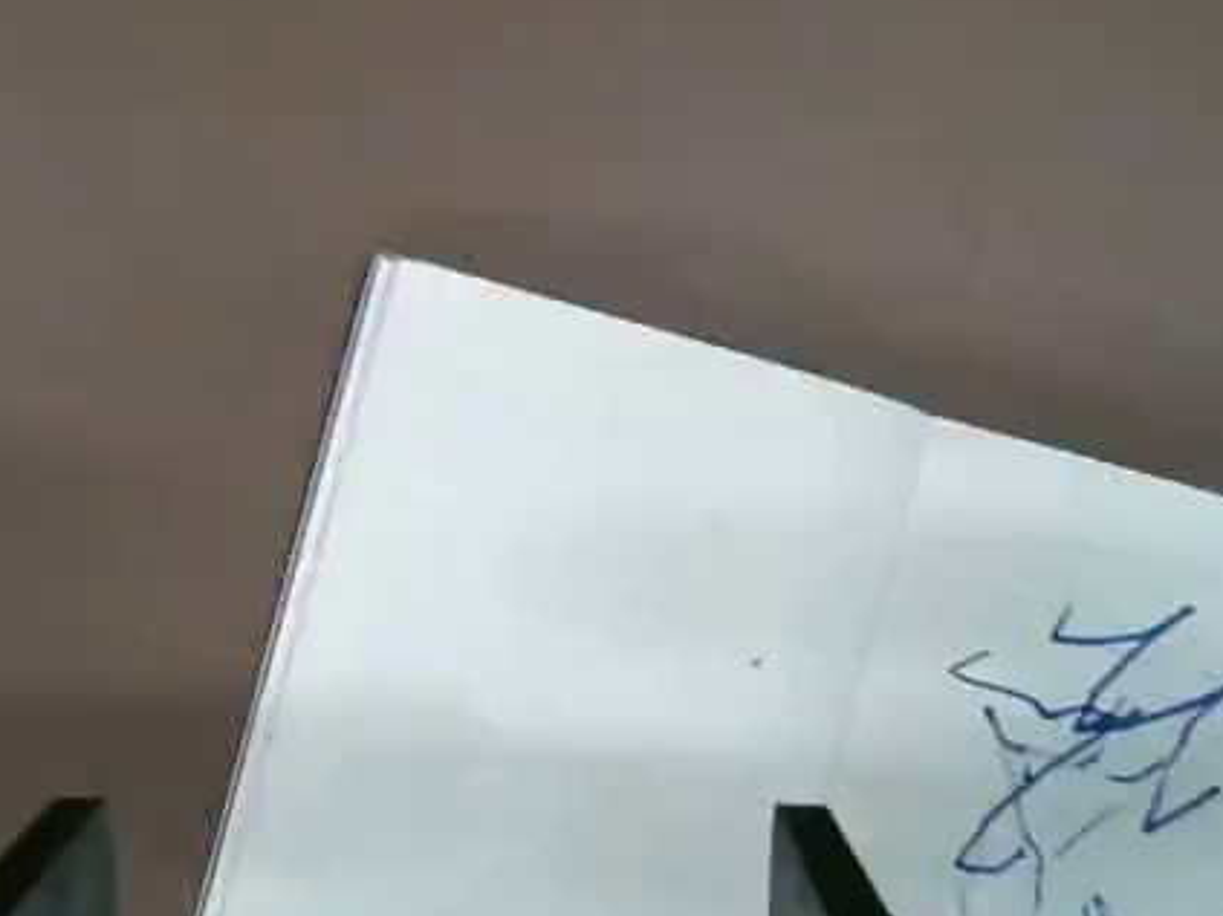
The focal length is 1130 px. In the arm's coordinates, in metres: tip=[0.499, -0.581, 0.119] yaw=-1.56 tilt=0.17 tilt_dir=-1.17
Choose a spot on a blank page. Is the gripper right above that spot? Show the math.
Blank page: pixel (591, 703)
Where the gripper would land: (405, 636)
Error right in the image: about 0.045 m
Error up in the image: about -0.017 m
Image right, in the arm's axes = (cos(yaw), sin(yaw)) = (cos(-1.56), sin(-1.56)) = (0.011, -1.000)
Image up, in the arm's axes = (-sin(yaw), cos(yaw)) = (1.000, 0.011)
Move = error right * image right + error up * image up = 0.045 * (0.011, -1.000) + (-0.017) * (1.000, 0.011) = (-0.017, -0.045) m
New position = tip + move = (0.499, -0.581) + (-0.017, -0.045) = (0.482, -0.626) m
Distance to move = sqrt((-0.017)^2 + (-0.045)^2) = 0.048 m
Lined up (within 0.02 m)? 0.048 >= 0.02, so no
